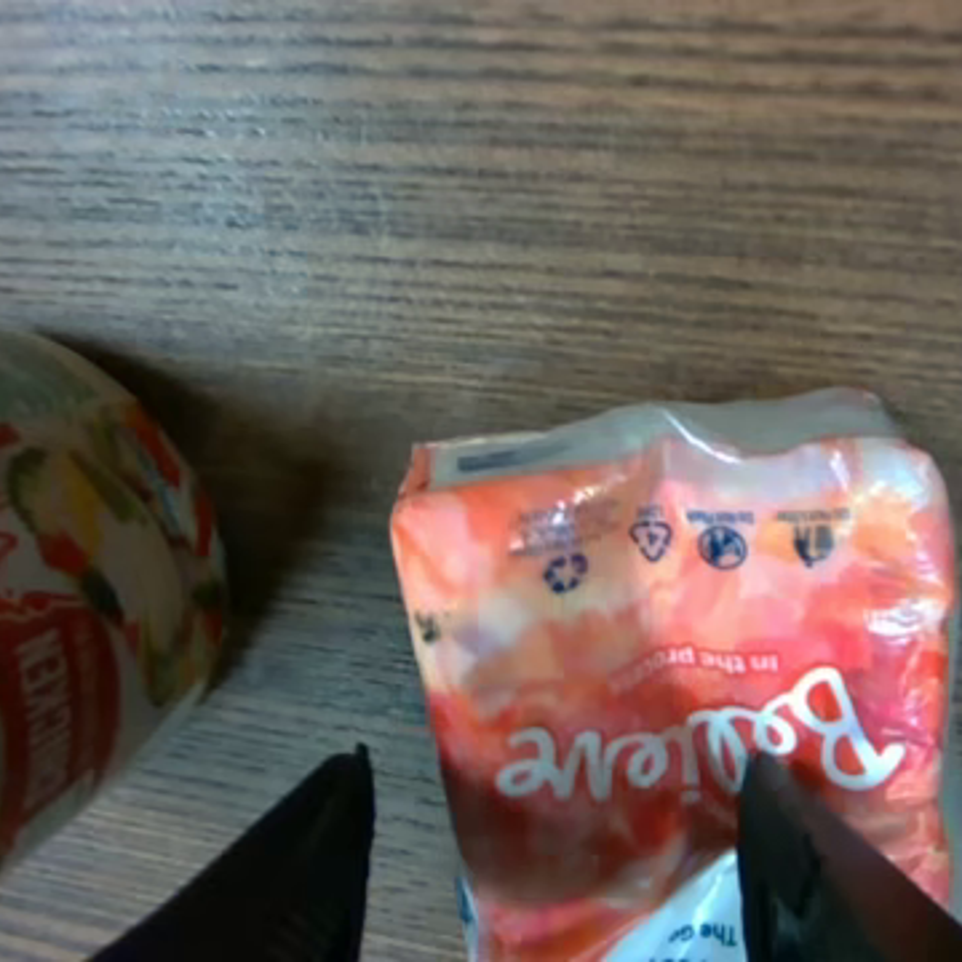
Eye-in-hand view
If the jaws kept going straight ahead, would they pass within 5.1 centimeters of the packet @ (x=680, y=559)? yes
